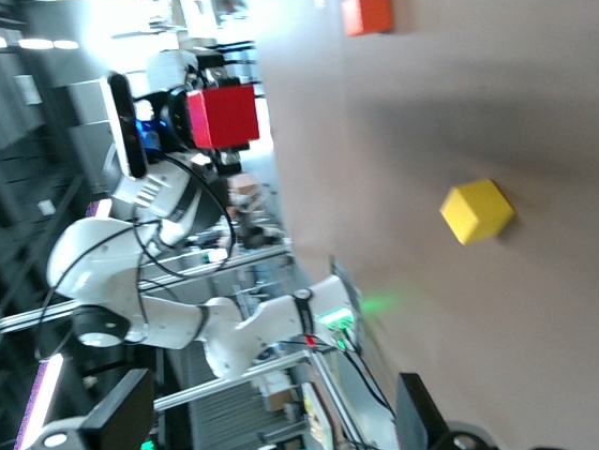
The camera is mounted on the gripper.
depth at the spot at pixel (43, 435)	11 centimeters
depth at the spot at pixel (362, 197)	85 centimeters
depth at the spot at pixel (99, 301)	75 centimeters
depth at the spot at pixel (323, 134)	99 centimeters
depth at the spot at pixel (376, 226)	82 centimeters
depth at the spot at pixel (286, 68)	113 centimeters
